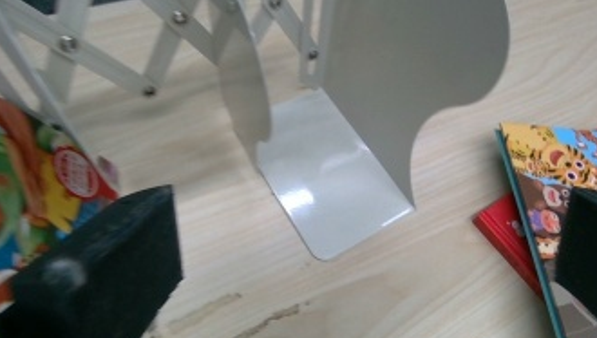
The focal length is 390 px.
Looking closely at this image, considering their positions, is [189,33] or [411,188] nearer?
[189,33]

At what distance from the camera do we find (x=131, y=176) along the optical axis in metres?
0.294

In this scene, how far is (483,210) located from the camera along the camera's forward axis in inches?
11.38

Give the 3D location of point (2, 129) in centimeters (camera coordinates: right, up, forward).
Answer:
(-14.4, 1.9, 20.5)

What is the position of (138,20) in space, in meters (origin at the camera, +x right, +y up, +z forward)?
(-0.149, 0.140, 0.384)

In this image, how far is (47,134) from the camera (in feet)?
0.760

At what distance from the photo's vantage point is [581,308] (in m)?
0.219

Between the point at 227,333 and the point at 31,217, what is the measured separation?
0.395 feet

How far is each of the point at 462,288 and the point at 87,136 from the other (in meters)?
0.296

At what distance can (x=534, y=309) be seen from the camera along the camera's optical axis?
9.89 inches

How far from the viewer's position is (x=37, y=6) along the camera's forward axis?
1.376 metres

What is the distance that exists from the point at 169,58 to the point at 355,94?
133mm

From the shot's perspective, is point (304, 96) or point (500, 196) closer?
point (500, 196)

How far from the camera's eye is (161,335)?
23.6 centimetres

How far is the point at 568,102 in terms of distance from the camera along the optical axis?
1.183 feet

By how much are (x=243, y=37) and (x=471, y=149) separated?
22.2 cm

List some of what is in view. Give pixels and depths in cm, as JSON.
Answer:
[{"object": "green monster", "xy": [4, 181], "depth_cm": 19.5}, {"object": "pale metal bookend", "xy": [382, 84], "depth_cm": 26.1}]

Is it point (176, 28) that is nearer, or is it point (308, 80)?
point (176, 28)
